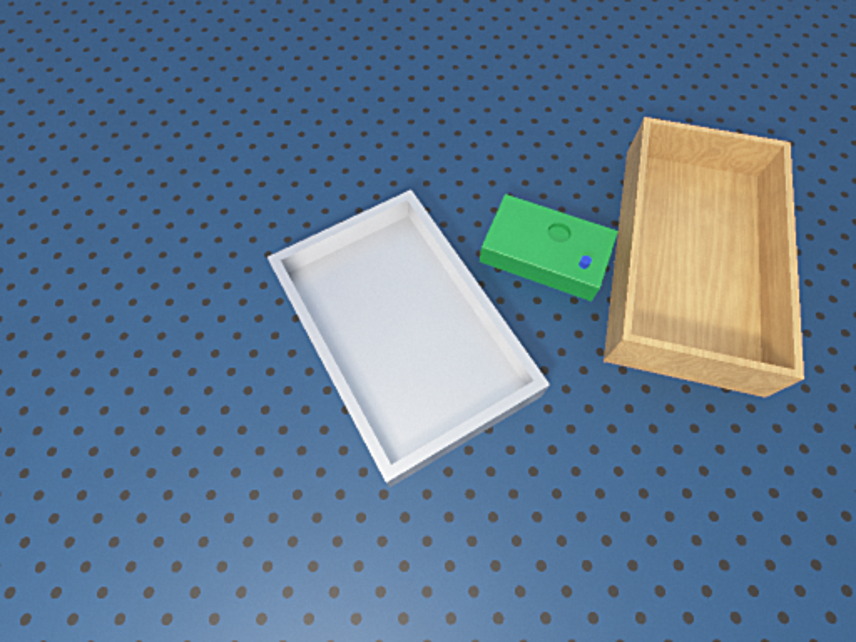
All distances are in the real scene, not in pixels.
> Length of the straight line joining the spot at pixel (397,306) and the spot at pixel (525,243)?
4.8 inches
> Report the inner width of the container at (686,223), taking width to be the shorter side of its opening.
4.6 inches
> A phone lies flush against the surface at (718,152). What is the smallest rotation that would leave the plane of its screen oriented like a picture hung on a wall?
0 deg
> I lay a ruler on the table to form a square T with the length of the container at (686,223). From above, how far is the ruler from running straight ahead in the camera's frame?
76 deg
